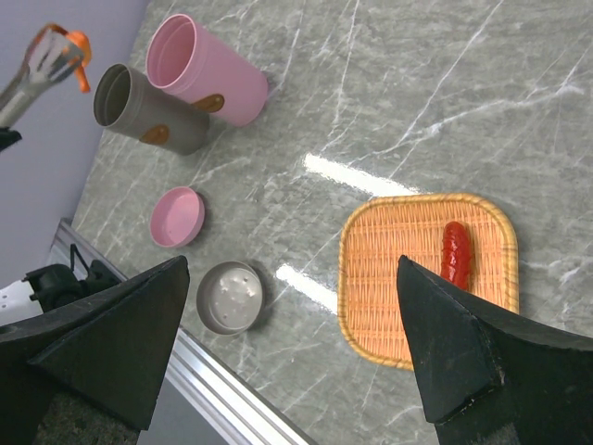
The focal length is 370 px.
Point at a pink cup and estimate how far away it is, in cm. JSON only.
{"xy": [190, 64], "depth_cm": 47.4}
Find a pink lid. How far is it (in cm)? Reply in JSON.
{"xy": [178, 213], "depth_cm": 66.4}
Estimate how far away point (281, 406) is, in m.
0.51
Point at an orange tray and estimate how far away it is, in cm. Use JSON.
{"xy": [387, 229], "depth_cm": 45.2}
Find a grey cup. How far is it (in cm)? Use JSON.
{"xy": [132, 108], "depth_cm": 53.9}
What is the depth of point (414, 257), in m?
0.44
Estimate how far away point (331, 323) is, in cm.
48.8
